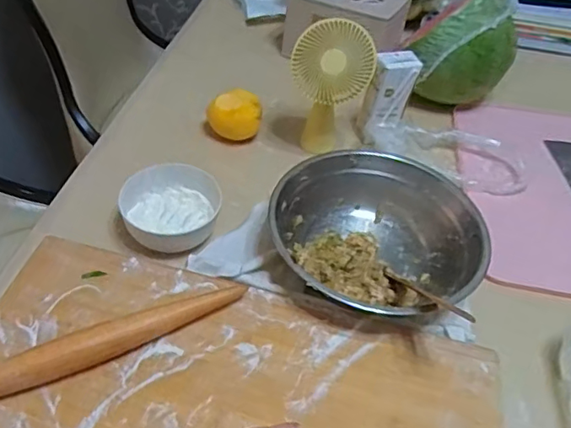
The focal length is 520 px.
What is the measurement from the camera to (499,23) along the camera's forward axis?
718 mm

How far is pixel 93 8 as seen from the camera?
3.586 feet

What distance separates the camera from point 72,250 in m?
0.524

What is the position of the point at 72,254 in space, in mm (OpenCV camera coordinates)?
(-223, 43, 521)

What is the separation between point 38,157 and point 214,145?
795mm

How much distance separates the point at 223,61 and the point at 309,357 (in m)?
0.605

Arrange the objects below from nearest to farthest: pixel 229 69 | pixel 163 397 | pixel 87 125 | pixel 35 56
1. pixel 163 397
2. pixel 229 69
3. pixel 87 125
4. pixel 35 56

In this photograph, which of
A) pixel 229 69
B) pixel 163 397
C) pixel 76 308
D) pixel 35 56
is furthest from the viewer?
pixel 35 56

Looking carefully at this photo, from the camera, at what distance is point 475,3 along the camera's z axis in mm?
696

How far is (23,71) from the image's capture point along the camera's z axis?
1158 millimetres

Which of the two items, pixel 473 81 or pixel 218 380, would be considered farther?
pixel 473 81

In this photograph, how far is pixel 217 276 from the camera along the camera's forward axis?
52.8cm

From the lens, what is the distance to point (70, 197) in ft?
2.039

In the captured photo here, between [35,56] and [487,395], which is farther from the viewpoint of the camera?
[35,56]

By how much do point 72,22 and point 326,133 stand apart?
0.682 metres

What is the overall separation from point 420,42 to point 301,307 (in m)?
0.407

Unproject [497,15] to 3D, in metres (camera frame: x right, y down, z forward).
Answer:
(0.266, -0.254, 0.718)

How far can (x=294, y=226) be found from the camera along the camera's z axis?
0.581m

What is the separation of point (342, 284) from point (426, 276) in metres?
0.108

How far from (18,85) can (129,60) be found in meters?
0.267

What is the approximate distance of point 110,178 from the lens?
2.177 ft

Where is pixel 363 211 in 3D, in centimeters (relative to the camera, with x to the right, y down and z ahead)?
(8.7, -0.3, 62.2)

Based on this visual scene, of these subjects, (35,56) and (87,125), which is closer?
(87,125)
